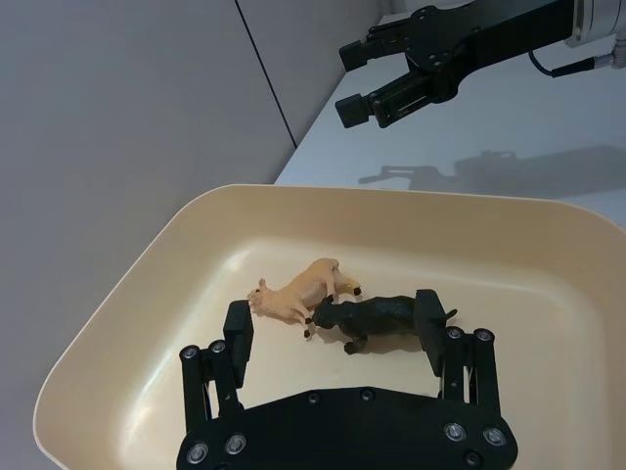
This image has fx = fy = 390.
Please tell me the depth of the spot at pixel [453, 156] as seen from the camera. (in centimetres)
Around 44.9 centimetres.
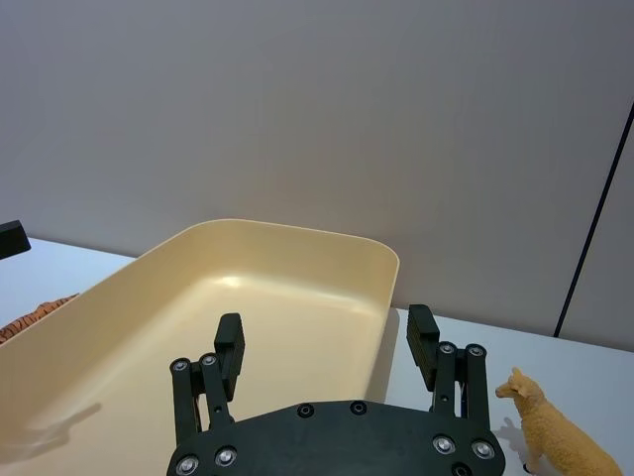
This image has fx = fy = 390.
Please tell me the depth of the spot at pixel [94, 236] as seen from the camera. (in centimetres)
Around 56.7 centimetres.
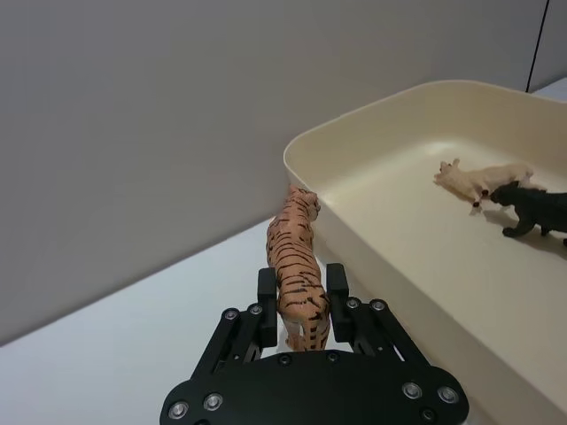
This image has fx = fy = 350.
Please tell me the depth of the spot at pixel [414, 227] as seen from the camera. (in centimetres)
Around 32.7 centimetres.
